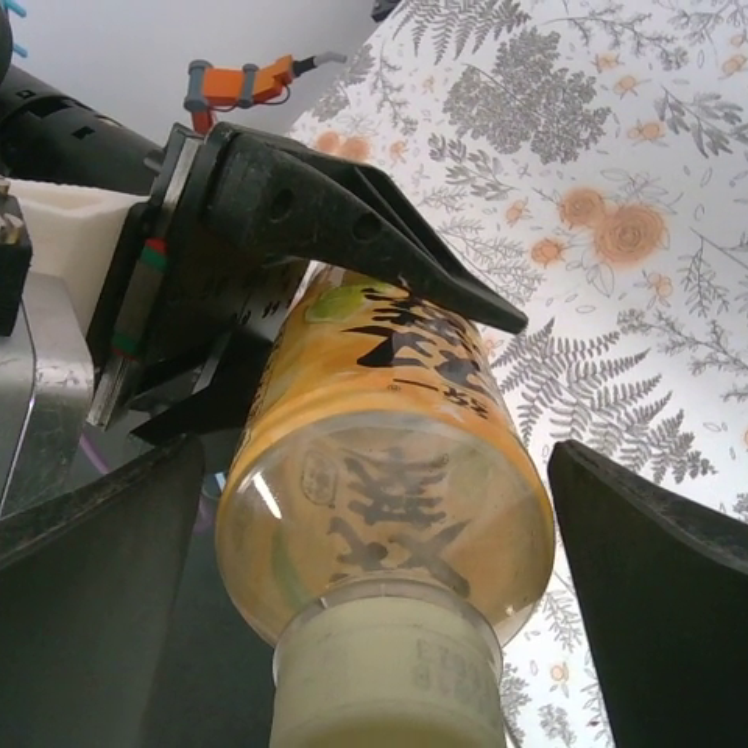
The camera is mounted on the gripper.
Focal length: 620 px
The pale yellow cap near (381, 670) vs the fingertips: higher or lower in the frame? Lower.
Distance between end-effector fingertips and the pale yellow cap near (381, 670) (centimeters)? ~7.8 cm.
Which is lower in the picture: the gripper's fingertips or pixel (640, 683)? Pixel (640, 683).
